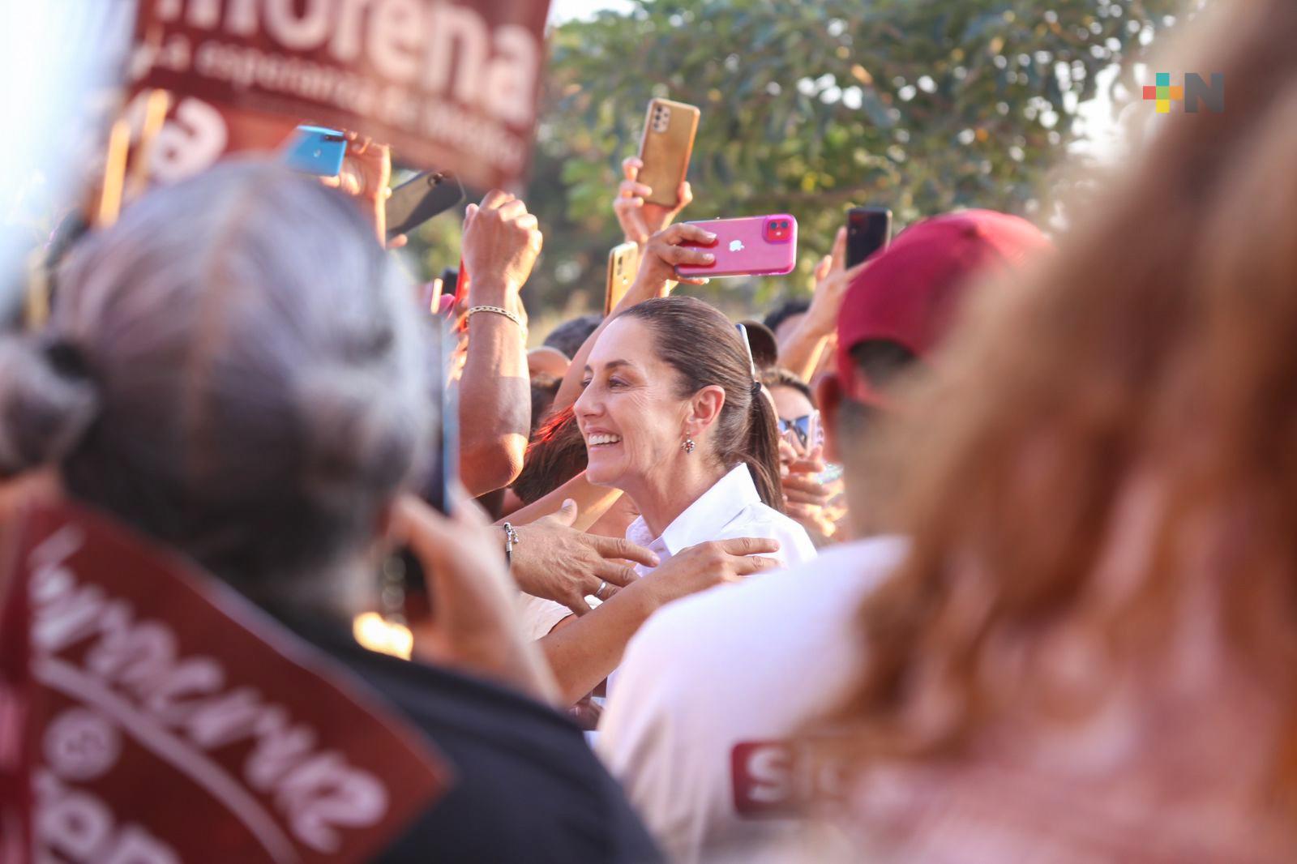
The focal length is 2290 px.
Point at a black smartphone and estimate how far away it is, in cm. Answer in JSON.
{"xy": [421, 200], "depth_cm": 267.7}
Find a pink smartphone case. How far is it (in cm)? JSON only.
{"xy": [749, 246], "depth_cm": 311.4}
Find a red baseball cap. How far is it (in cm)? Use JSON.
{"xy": [926, 285], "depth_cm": 194.1}
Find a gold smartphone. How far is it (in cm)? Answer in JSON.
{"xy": [667, 148], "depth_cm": 309.3}
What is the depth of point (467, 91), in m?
1.802
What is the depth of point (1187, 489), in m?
1.462
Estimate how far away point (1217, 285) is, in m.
1.450
